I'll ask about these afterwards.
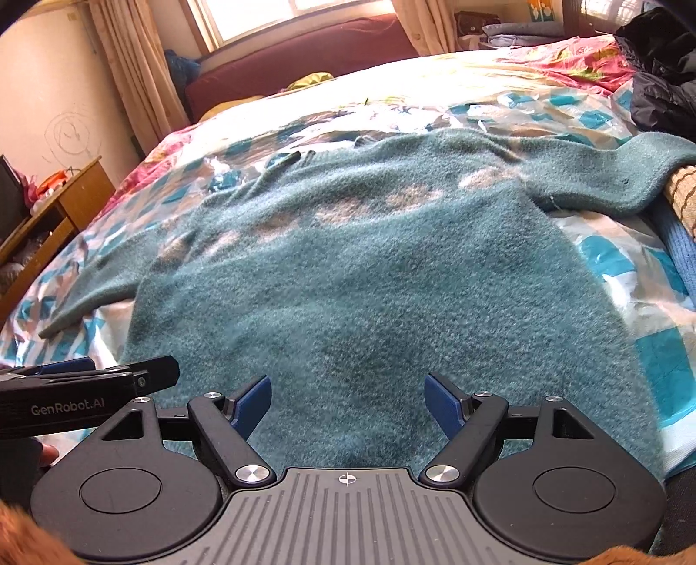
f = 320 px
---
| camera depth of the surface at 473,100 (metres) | 0.512 |
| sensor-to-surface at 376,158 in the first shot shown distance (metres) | 0.378 |
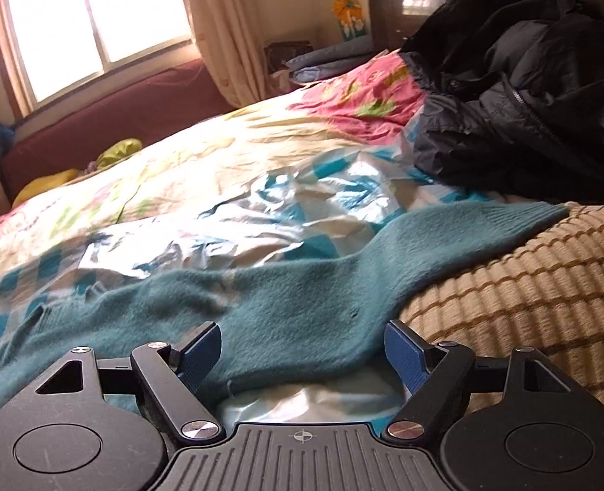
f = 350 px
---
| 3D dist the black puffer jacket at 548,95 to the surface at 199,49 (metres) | 1.987 |
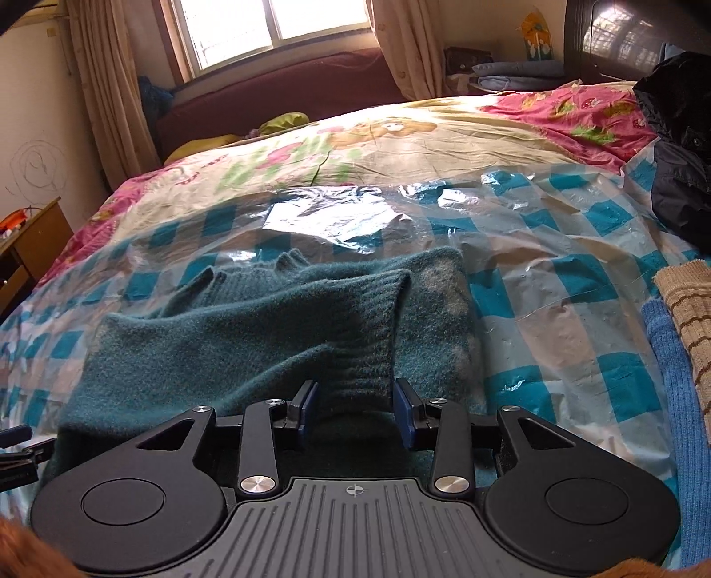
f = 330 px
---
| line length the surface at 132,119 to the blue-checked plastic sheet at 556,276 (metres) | 2.493 |
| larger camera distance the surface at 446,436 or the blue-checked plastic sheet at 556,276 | blue-checked plastic sheet at 556,276 |
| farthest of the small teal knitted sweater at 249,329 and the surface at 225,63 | surface at 225,63 |
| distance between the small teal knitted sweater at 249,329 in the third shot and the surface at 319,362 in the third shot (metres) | 0.078 |
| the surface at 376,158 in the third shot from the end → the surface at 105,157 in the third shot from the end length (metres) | 2.371 |
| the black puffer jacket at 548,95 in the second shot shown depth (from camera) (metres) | 0.281 |
